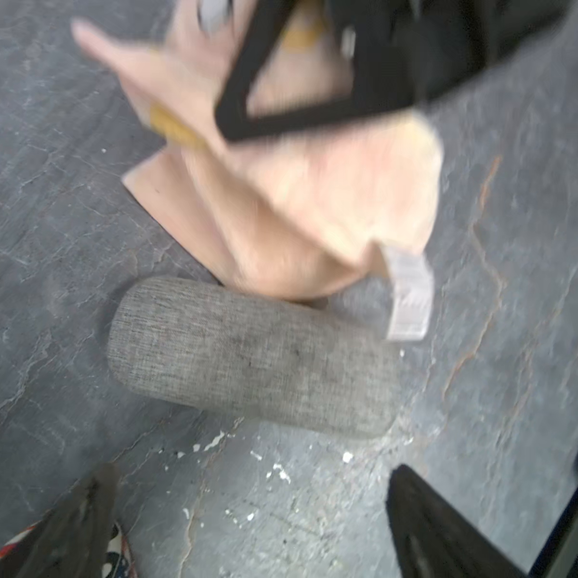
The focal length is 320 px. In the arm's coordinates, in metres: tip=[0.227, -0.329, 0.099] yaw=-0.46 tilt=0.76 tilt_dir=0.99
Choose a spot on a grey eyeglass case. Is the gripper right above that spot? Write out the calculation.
Grey eyeglass case: at (250, 354)
Spot straight below the gripper: (236, 435)
Offset right in the image ≈ 0.005 m
Offset up in the image ≈ 0.040 m
Image right, in the arm's axes = (cos(yaw), sin(yaw)) = (cos(-0.46), sin(-0.46)) = (0.896, -0.444)
Image up, in the arm's axes = (-sin(yaw), cos(yaw)) = (0.444, 0.896)
Move = offset right * image right + offset up * image up = 0.005 * (0.896, -0.444) + 0.040 * (0.444, 0.896) = (0.022, 0.034) m
Target = tip + move = (0.227, -0.329) + (0.022, 0.034) = (0.249, -0.295) m
Distance to move = sqrt(0.022^2 + 0.034^2) = 0.040 m
Lined up (within 0.02 m)? 0.040 >= 0.02, so no
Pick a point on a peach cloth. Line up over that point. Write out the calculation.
Peach cloth: at (296, 200)
Spot straight below the gripper: (236, 435)
Offset right in the image ≈ 0.019 m
Offset up in the image ≈ 0.094 m
Image right, in the arm's axes = (cos(yaw), sin(yaw)) = (cos(-0.46), sin(-0.46)) = (0.896, -0.444)
Image up, in the arm's axes = (-sin(yaw), cos(yaw)) = (0.444, 0.896)
Move = offset right * image right + offset up * image up = 0.019 * (0.896, -0.444) + 0.094 * (0.444, 0.896) = (0.059, 0.076) m
Target = tip + move = (0.227, -0.329) + (0.059, 0.076) = (0.286, -0.253) m
Distance to move = sqrt(0.059^2 + 0.076^2) = 0.096 m
Lined up before moving (within 0.02 m)? 0.096 >= 0.02, so no
